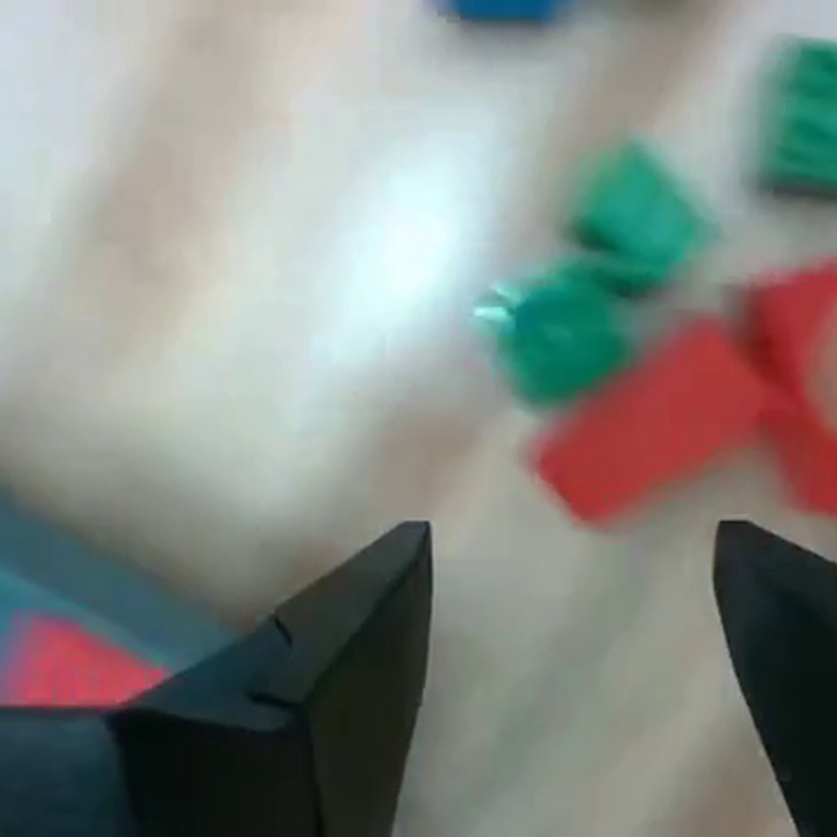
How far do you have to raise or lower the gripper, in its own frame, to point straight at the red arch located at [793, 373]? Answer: Up: 0.2 inches
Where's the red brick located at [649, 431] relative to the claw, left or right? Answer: Right
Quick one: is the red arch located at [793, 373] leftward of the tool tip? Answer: Nope
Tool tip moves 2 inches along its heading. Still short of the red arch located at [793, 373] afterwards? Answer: Yep
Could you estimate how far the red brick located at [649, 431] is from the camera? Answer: ~7.7 inches
